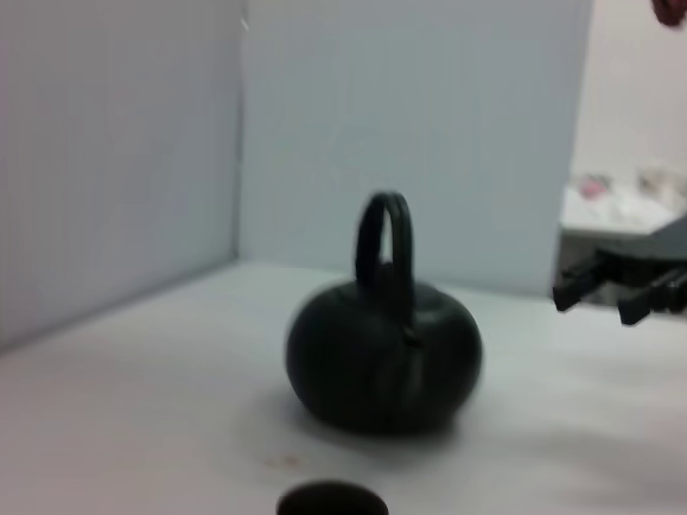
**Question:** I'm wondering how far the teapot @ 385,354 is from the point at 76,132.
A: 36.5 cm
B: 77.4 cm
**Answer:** A

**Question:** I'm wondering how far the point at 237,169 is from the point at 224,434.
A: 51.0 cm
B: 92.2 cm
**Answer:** A

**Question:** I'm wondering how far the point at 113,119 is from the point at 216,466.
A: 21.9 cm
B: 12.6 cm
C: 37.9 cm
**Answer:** C

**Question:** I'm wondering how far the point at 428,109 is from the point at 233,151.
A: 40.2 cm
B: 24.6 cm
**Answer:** B

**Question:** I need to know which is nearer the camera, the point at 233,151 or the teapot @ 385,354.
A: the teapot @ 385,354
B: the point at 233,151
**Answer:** A

